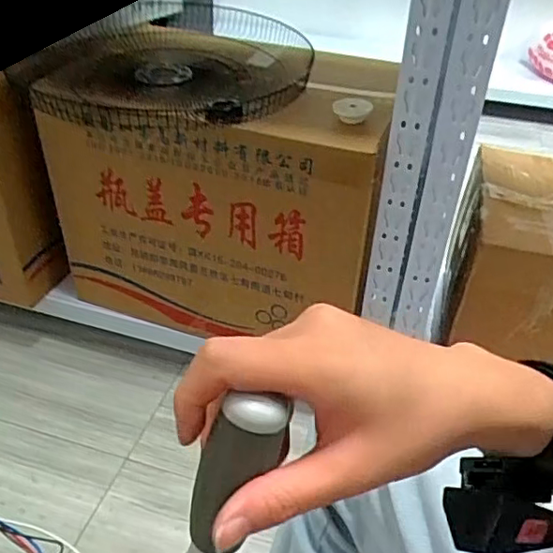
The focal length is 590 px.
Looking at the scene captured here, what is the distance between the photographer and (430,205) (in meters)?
0.864

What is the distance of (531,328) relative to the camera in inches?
38.16

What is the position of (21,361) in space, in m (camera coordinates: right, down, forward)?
(-0.585, 0.194, 1.358)

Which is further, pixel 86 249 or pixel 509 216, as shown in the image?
pixel 86 249

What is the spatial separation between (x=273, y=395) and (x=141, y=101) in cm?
92.4

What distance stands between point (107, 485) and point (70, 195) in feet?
1.771

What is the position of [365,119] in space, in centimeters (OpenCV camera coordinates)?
(13.1, -23.2, 87.8)

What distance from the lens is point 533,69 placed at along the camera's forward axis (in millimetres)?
2366

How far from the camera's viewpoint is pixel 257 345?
0.228 metres

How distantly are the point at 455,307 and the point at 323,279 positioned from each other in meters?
0.228

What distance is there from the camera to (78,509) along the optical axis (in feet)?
3.457

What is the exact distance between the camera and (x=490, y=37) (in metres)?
0.653

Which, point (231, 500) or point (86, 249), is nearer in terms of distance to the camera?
point (231, 500)

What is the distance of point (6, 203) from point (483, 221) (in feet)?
2.879

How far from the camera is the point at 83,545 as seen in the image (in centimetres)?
100.8

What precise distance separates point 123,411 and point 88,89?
63.9cm

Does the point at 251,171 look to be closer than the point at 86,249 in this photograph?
Yes

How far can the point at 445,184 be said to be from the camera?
2.735 ft

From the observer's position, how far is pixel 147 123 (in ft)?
3.113

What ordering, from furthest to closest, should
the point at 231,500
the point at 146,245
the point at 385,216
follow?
the point at 146,245, the point at 385,216, the point at 231,500

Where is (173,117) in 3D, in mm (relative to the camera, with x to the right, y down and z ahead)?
(-160, -247, 921)

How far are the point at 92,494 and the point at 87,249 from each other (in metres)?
0.471

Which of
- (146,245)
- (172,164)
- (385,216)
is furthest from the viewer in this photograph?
(146,245)
